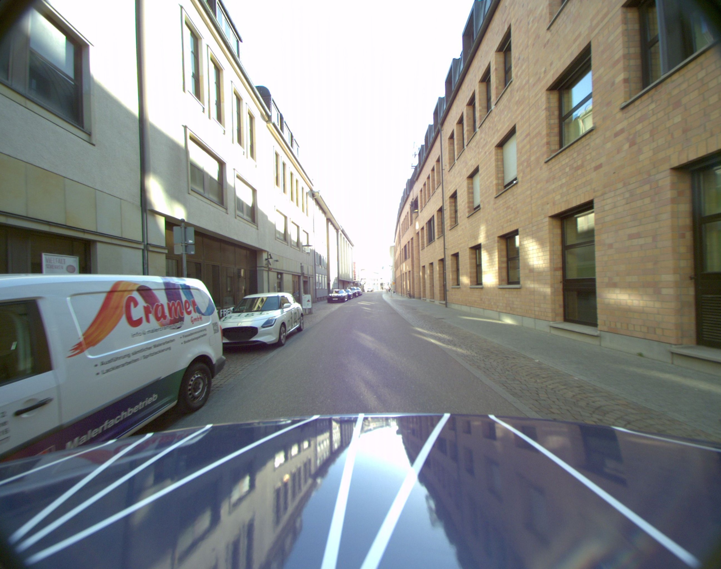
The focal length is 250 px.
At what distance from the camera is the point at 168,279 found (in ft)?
27.6

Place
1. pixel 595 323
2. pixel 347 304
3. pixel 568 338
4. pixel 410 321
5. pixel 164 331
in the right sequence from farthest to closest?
pixel 347 304 → pixel 410 321 → pixel 568 338 → pixel 595 323 → pixel 164 331

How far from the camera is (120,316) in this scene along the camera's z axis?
2.52m

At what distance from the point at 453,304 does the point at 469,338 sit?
8.40 metres

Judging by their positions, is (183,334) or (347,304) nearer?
(183,334)

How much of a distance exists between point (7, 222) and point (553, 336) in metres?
12.3

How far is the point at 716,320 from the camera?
4.22 m

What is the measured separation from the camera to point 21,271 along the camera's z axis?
4468 mm

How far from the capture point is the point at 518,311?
909cm

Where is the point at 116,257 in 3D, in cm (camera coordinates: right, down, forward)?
(-599, -73, 618)

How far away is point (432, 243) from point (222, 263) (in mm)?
15760

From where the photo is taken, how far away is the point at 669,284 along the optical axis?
14.9 feet

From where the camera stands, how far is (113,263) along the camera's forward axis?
608cm

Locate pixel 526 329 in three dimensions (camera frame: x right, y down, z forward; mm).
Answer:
(5621, 1429, 8655)

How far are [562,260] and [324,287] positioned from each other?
2634 cm

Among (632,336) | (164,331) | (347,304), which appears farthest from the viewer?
(347,304)

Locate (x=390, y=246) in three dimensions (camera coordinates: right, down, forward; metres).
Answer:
(8.62, -12.25, 75.54)

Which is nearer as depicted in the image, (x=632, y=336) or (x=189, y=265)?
(x=632, y=336)

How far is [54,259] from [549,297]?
11945mm

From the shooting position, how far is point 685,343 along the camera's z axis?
14.6 ft

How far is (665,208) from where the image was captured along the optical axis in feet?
14.9

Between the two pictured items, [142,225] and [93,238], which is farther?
[142,225]

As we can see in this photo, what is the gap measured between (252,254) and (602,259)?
14716 millimetres
